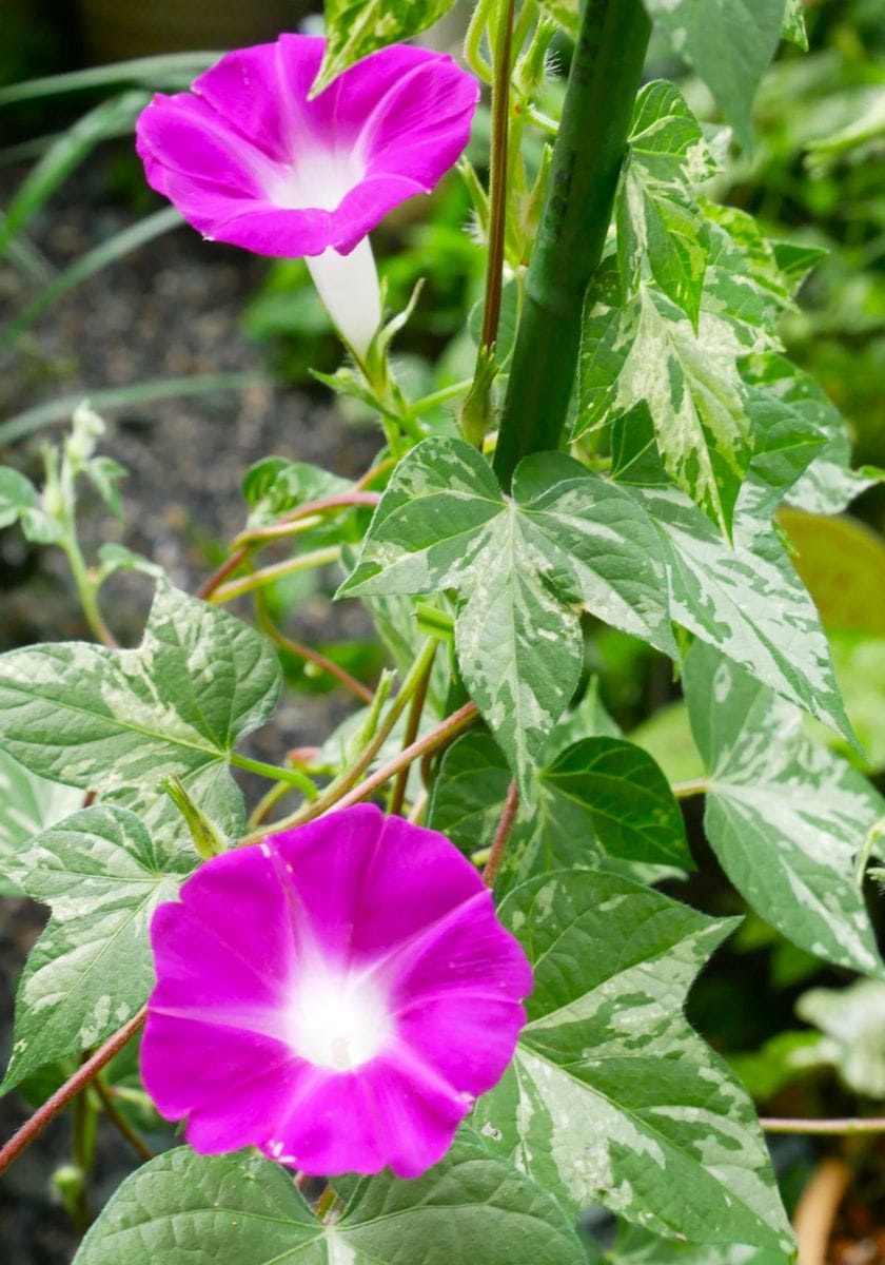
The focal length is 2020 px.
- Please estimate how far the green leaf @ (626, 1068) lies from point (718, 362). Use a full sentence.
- The 3D distance between the green leaf @ (626, 1068) and point (718, 362) comes to 10.6 centimeters.
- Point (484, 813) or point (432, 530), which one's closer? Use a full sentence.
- Comparing point (432, 530) and point (484, 813), the smaller distance from the camera belongs to point (432, 530).
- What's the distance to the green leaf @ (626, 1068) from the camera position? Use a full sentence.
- From the look of it, the green leaf @ (626, 1068) is 30.4 centimeters from the camera.
